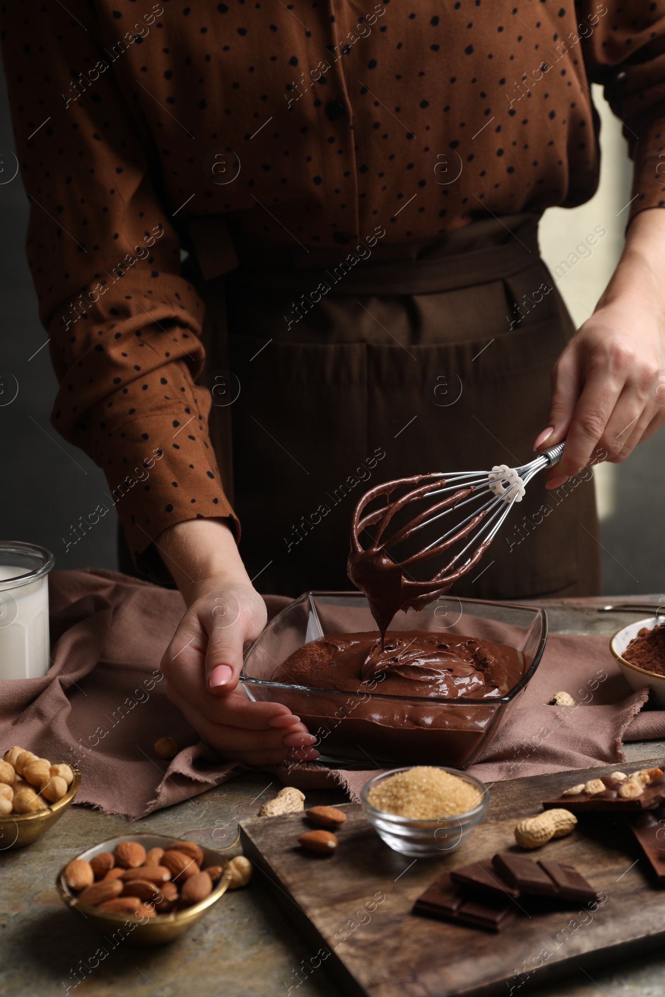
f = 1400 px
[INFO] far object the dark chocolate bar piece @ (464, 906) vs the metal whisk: metal whisk
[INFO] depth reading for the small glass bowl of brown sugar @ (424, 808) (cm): 82.5
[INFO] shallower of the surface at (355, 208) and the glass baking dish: glass baking dish
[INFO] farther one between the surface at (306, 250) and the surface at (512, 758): surface at (306, 250)
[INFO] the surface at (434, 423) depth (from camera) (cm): 133.3
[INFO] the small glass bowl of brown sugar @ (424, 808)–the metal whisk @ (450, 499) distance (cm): 25.4
